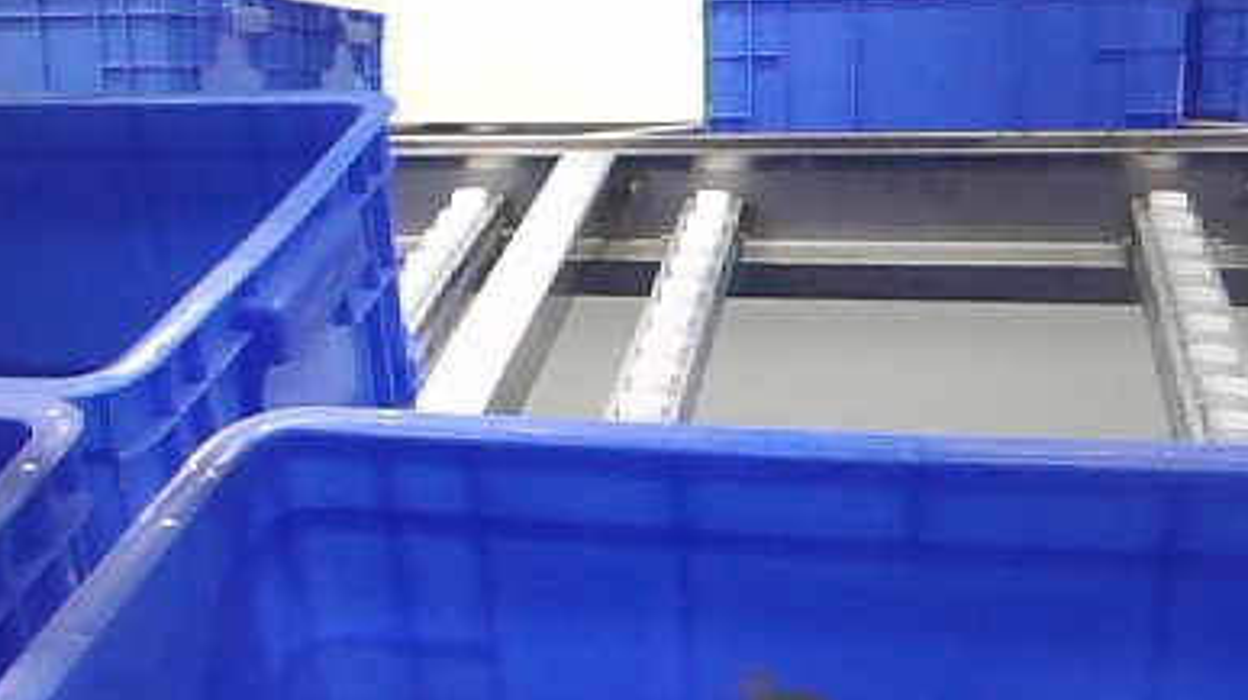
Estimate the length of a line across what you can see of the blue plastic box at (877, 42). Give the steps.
Actual size ~ 36.8 cm
Endpoints: (707, 45), (1184, 39)
Apparent size = sqrt((1184 - 707)**2 + (45 - 39)**2) = 477 px
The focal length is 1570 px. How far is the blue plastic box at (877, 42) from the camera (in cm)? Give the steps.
Depth = focal length * actual size / apparent size = 1570 * 36.8 / 477 = 121.1 cm
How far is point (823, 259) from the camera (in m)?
1.017
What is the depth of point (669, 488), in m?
0.457
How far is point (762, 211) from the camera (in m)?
1.034
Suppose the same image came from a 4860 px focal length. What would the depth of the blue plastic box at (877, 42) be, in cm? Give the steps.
Depth = focal length * actual size / apparent size = 4860 * 36.8 / 477 = 374.9 cm
